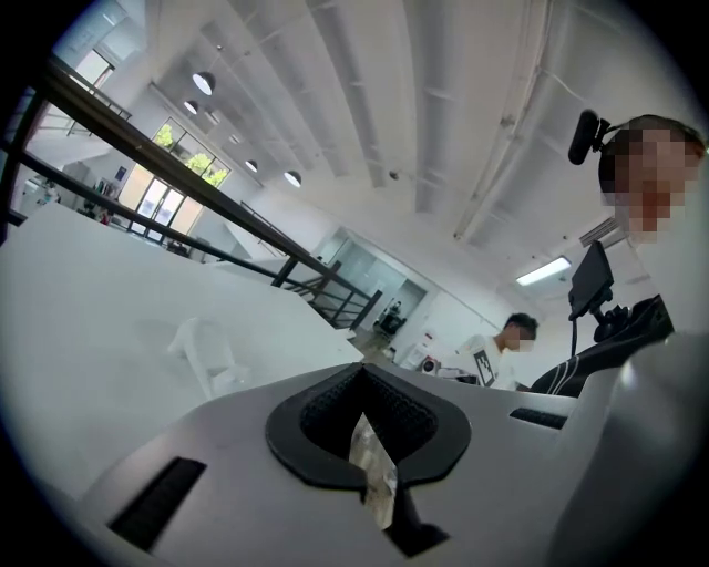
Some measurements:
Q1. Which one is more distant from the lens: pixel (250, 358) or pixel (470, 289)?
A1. pixel (470, 289)

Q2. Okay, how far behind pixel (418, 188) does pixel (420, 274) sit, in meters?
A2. 0.64 m

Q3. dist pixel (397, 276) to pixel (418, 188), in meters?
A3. 3.62 m

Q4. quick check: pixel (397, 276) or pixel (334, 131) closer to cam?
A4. pixel (334, 131)

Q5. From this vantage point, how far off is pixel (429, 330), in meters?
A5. 3.94 m

